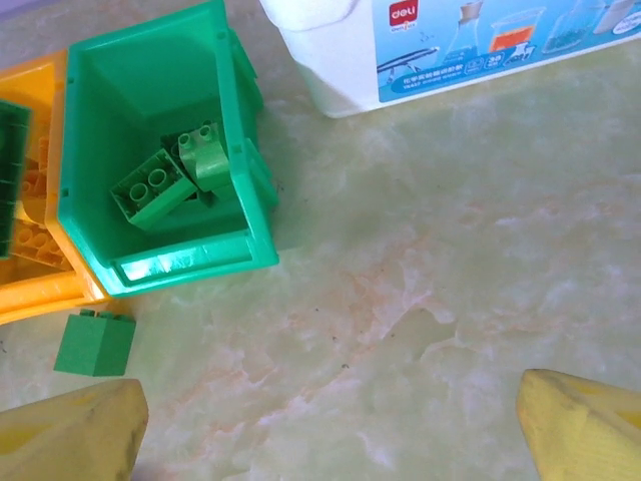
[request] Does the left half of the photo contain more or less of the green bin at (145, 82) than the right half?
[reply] more
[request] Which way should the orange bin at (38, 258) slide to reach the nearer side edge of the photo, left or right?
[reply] left
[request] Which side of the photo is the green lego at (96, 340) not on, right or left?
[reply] right
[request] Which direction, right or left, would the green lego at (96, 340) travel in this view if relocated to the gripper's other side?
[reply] right
